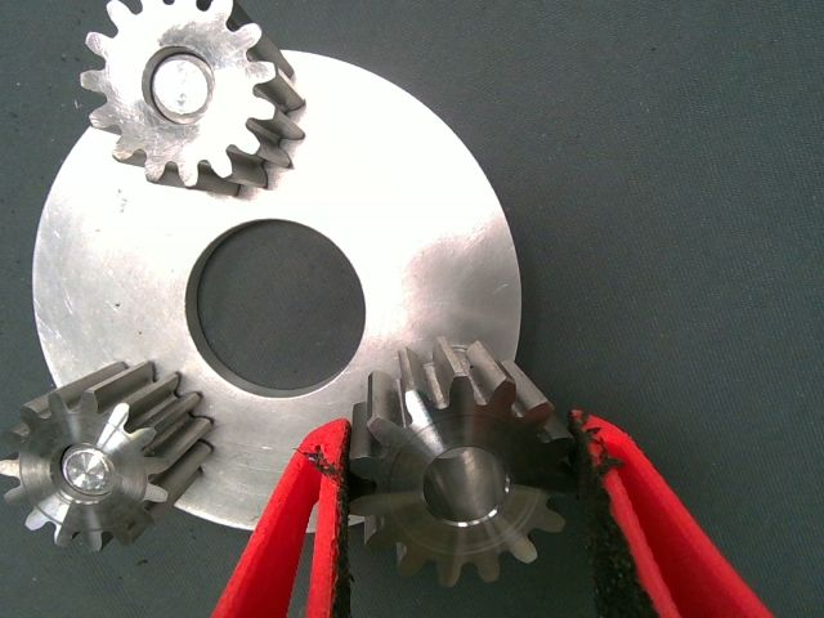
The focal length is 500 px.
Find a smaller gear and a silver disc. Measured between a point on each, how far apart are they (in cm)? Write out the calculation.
Smaller gear: pixel (110, 449), depth ≈ 11.9 cm
Silver disc: pixel (384, 180), depth ≈ 13.8 cm
Gap in the image plane ≈ 9.6 cm
Depth gap = 13.8 - 11.9 = 1.9 cm
Straight-line distance = √(gap in the image plane² + depth gap²) = √(9.6² + 1.9²) = 9.8 cm
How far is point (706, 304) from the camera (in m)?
0.15
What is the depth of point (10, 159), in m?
0.14
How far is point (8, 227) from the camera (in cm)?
13.9
